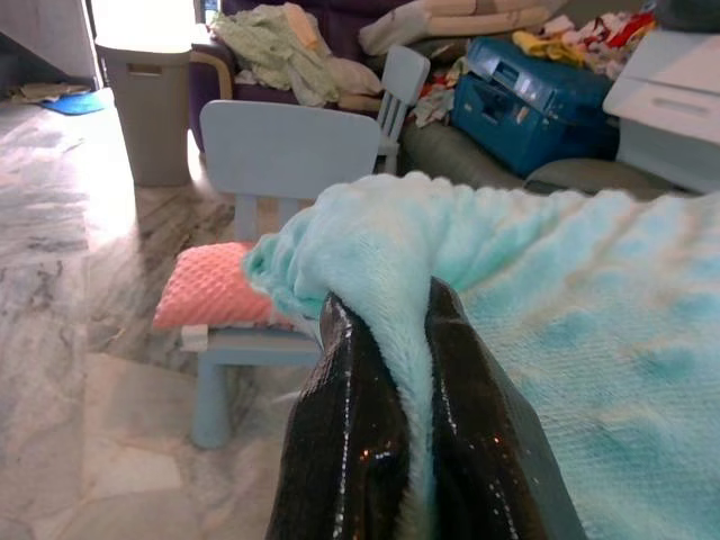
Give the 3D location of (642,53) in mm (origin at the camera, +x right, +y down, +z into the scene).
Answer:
(651, -503, 1070)

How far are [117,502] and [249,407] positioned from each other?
0.312 meters

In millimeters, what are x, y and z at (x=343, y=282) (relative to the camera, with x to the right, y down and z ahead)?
(-4, 3, 79)

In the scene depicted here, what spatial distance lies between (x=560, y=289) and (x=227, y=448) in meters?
1.009

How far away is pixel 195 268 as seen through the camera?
0.887 meters

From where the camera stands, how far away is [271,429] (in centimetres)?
103.6

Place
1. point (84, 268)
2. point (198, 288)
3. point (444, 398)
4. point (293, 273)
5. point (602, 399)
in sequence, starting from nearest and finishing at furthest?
1. point (444, 398)
2. point (602, 399)
3. point (293, 273)
4. point (198, 288)
5. point (84, 268)

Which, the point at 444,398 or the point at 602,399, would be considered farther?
the point at 602,399

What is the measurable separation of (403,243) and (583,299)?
0.053 metres

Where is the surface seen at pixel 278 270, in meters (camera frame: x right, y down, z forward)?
(-0.024, 0.001, 0.126)

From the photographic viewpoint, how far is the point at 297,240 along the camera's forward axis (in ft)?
0.391

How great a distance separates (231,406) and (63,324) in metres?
0.542

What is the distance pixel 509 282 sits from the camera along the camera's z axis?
4.61 inches

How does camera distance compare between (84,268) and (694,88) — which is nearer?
(694,88)

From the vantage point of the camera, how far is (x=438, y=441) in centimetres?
6.0

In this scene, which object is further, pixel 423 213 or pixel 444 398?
pixel 423 213

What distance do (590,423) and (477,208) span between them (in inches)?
2.62

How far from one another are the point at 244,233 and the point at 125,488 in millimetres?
562

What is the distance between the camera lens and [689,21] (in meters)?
0.978

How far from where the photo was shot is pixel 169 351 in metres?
1.185

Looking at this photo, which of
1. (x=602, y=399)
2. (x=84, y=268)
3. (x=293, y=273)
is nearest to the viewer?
(x=602, y=399)

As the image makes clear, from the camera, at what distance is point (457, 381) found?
0.063 m

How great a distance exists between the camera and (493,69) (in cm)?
144.0
